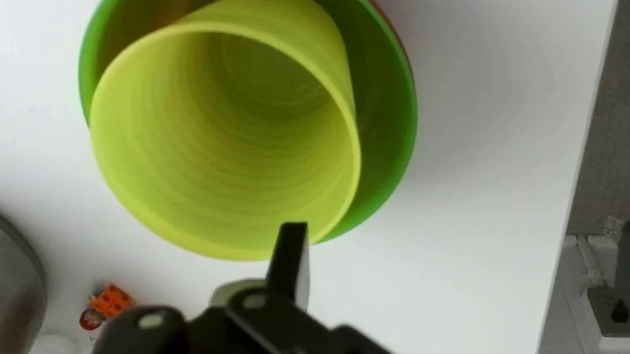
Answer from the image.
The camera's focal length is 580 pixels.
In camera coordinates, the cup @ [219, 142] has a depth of 0.23 meters.
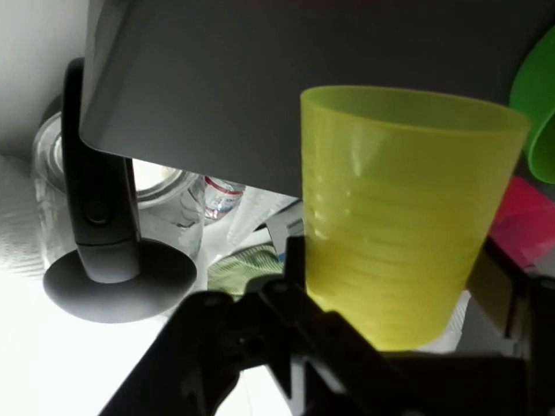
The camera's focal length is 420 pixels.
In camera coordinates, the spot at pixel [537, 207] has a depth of 0.28 meters.
